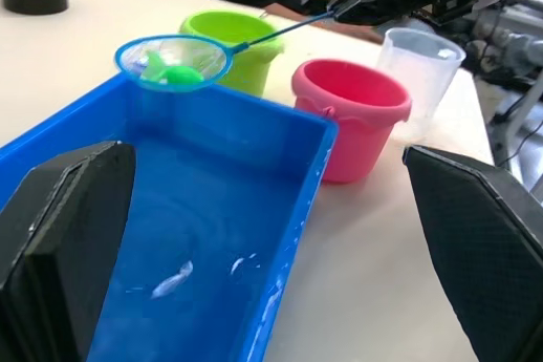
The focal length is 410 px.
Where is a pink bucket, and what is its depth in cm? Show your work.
Pixel: (356, 85)
Opposite edges: (337, 61), (375, 161)
Span in pixels = √((375 - 337)² + (161 - 61)²) = 107 px
Real span ≈ 11.3 cm
Depth = focal length × real span / span in pixels = 410 × 11.3 / 107 = 43.3 cm
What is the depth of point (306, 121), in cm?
33.6
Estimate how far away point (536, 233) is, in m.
0.06
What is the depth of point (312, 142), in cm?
34.5
